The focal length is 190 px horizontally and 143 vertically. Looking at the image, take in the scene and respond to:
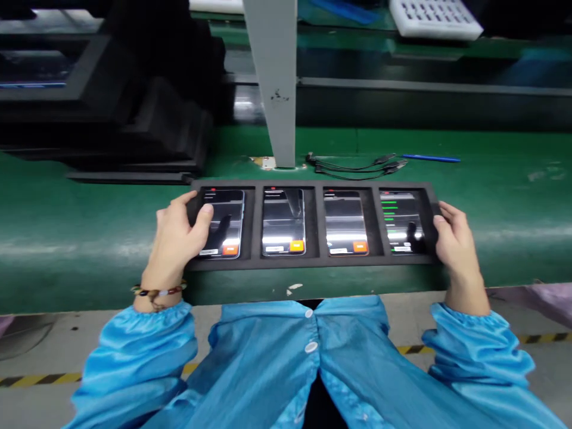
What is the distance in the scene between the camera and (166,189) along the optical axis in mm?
420

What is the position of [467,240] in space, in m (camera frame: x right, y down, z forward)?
(0.303, 0.058, 0.276)

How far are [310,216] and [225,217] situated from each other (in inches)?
6.90

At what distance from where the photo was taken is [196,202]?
1.228ft

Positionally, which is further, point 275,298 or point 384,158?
point 384,158

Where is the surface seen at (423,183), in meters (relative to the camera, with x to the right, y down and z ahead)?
(0.295, -0.088, 0.365)

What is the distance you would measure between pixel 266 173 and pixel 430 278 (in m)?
0.44

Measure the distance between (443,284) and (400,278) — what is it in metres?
0.09

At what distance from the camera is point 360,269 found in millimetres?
339

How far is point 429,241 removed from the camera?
335mm

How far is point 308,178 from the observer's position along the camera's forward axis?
399 mm

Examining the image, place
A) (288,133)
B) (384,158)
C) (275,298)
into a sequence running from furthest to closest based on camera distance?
(384,158) → (275,298) → (288,133)

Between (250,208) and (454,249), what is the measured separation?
1.205 ft

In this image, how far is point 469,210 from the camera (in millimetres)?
377

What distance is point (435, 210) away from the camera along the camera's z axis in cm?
34.2

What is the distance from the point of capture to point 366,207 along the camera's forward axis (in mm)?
368

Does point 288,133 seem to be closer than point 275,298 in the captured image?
Yes

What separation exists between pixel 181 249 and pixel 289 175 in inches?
10.46

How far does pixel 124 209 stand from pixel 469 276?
641 mm

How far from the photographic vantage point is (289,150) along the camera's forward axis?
0.27m

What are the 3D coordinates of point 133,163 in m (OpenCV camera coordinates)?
(-0.240, -0.107, 0.325)

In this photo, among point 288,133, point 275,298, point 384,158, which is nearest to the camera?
point 288,133
